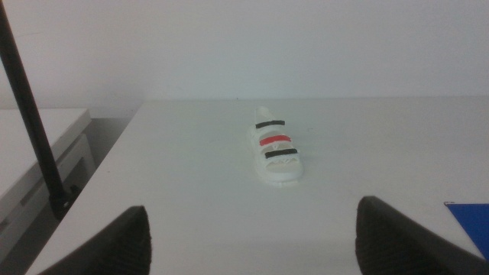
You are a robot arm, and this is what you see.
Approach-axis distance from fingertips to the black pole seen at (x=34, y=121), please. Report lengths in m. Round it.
The black pole seen at (x=34, y=121) is 0.32 m ahead.
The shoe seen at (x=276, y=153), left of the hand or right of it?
That's right.
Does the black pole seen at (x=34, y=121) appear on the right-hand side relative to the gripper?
No.
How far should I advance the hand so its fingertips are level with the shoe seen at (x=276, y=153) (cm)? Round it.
About 29 cm.
